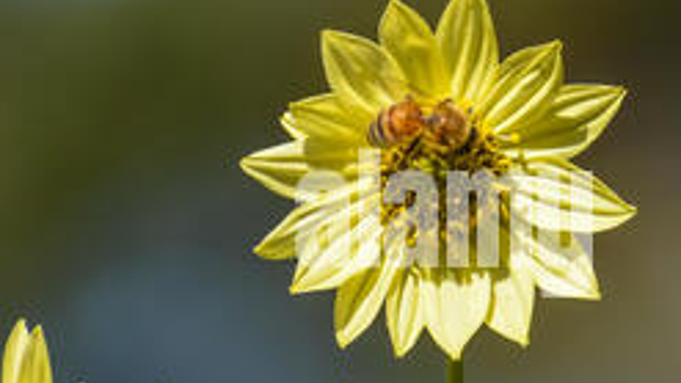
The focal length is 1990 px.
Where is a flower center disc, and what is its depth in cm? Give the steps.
Position in the image: (445, 188)
Edge pixels: (381, 219), (511, 161)
Apparent size = sqrt((511 - 381)^2 + (219 - 161)^2) = 142 px
Actual size: about 1.9 cm
Distance = focal length * actual size / apparent size = 1990 * 1.9 / 142 = 26.6 cm
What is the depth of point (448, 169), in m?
0.274
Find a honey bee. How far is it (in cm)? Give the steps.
Position in the image: (420, 122)
Edge pixels: (368, 128), (470, 122)
Apparent size = sqrt((470 - 368)^2 + (128 - 122)^2) = 102 px
Actual size: about 1.4 cm
Distance = focal length * actual size / apparent size = 1990 * 1.4 / 102 = 27.3 cm
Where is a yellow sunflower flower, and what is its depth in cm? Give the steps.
Position in the image: (439, 180)
Edge pixels: (257, 246), (616, 111)
Apparent size = sqrt((616 - 257)^2 + (246 - 111)^2) = 384 px
Actual size: about 5.1 cm
Distance = focal length * actual size / apparent size = 1990 * 5.1 / 384 = 26.4 cm
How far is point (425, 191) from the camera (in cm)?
27.3
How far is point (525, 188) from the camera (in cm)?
26.5
